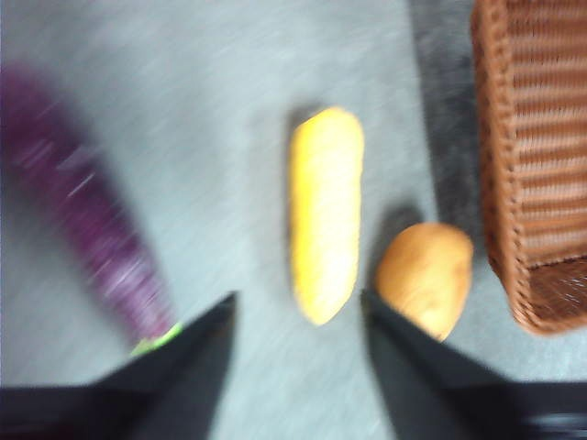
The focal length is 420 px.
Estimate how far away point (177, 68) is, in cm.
25.7
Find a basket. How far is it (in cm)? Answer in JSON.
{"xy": [528, 43], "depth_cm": 39.4}
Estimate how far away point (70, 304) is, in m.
0.220
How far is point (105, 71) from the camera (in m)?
0.236
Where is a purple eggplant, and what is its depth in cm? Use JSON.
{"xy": [48, 158], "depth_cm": 18.8}
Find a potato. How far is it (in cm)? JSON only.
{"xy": [423, 280], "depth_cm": 28.2}
